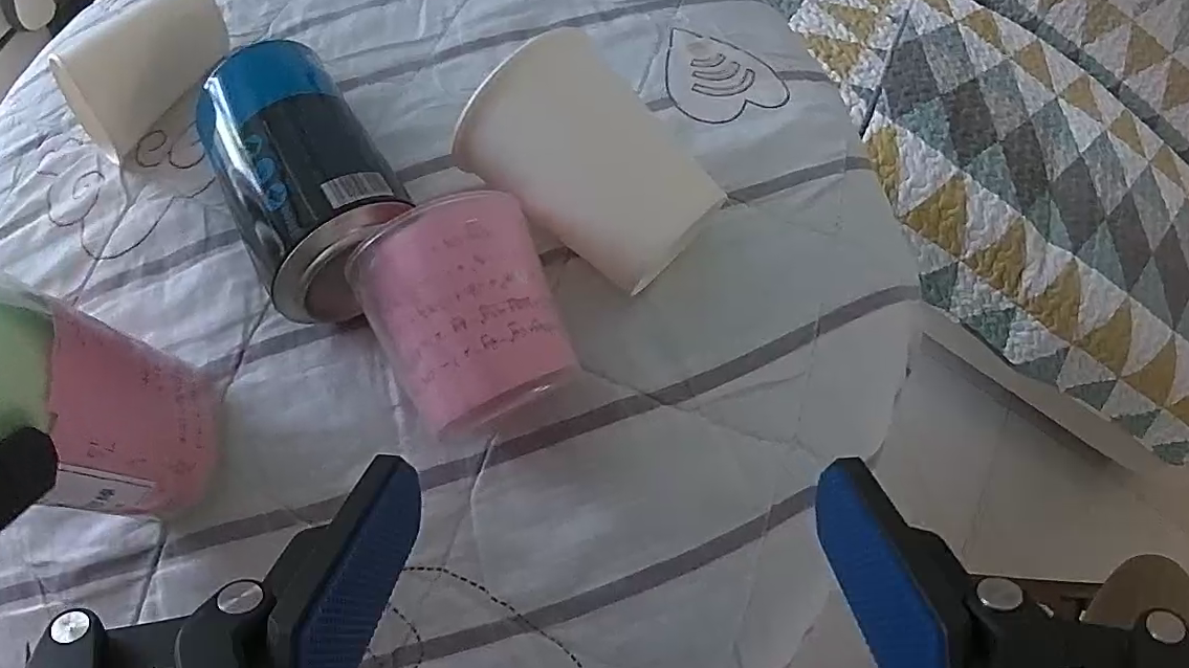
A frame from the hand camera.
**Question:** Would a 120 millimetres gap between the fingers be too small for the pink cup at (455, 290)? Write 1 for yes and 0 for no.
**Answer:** 0

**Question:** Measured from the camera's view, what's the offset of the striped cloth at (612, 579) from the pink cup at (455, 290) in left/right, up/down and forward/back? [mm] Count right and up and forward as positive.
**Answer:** [48, -101, 18]

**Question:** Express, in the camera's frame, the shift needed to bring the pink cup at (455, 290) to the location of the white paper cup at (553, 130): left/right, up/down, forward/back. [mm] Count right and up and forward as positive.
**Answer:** [28, 56, 24]

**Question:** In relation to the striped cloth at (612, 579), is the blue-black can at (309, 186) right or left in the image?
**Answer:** left

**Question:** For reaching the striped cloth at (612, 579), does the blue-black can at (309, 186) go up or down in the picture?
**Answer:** down

